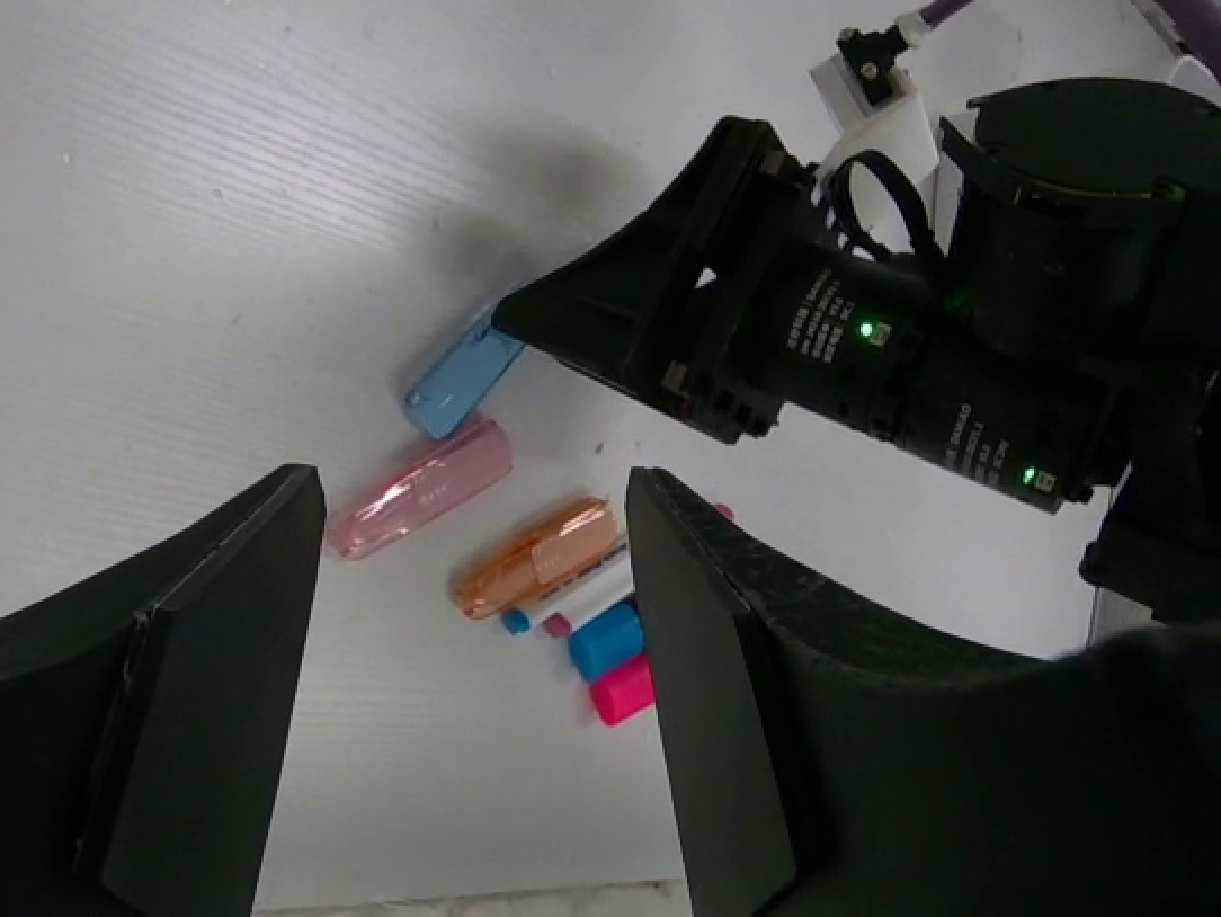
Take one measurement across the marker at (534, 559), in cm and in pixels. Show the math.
True size ≈ 2.6 cm
Edge pixels: (520, 535), (550, 585)
Size in the image = √((550 - 520)² + (585 - 535)²) = 58 px
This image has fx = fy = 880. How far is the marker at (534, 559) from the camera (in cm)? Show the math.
Depth = focal length × true size / size in the image = 880 × 2.6 / 58 = 39.4 cm
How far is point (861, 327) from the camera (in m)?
0.277
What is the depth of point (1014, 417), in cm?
24.9
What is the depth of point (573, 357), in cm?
32.3
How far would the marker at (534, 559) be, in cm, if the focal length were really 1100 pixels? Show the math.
Depth = focal length × true size / size in the image = 1100 × 2.6 / 58 = 49.3 cm
